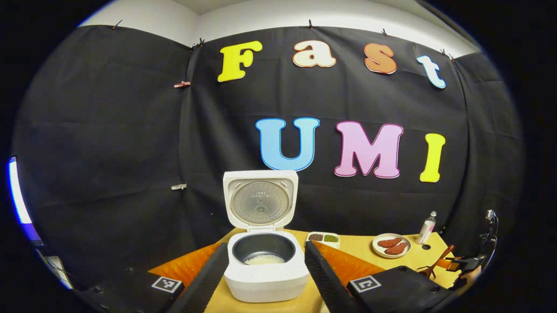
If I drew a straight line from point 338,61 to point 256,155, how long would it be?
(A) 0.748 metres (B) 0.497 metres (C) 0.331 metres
(A) 0.748 metres
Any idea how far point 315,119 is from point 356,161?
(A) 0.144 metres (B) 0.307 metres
(B) 0.307 metres
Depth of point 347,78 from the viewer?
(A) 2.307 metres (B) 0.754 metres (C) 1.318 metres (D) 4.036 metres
(B) 0.754 metres
